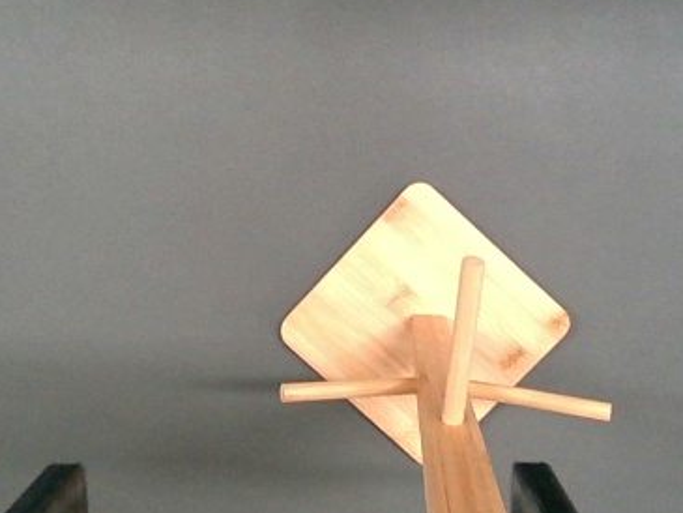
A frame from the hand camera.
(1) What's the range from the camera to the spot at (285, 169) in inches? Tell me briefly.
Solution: About 21.6 inches from the camera.
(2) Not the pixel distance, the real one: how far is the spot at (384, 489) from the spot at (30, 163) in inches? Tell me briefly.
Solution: 14.9 inches
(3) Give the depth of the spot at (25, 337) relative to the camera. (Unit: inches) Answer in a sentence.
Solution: I'd say 22.8 inches.
